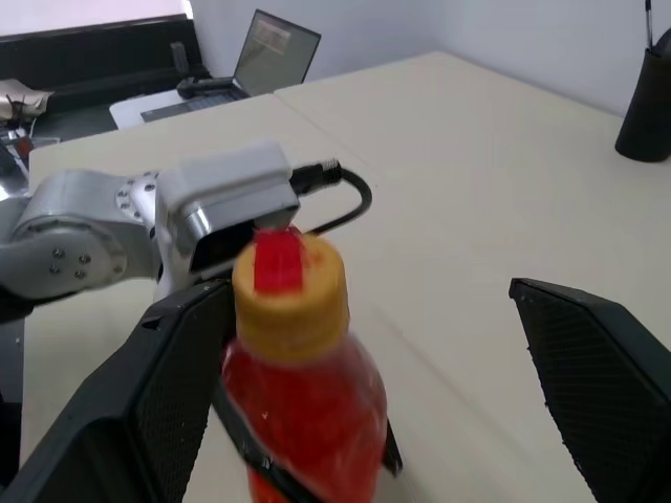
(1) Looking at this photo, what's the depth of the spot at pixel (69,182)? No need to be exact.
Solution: Close to 9 inches.
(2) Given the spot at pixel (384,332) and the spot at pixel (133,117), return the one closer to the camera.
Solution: the spot at pixel (384,332)
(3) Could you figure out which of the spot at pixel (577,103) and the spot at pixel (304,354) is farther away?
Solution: The spot at pixel (577,103) is the farther one.
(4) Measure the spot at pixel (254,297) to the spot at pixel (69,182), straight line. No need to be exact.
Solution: About 7 inches, straight-line.
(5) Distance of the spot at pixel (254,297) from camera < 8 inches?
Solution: Yes.
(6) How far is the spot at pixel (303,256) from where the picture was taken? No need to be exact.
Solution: It's roughly 4 inches from the lens.
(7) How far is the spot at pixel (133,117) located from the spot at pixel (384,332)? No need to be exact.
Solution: 39 inches
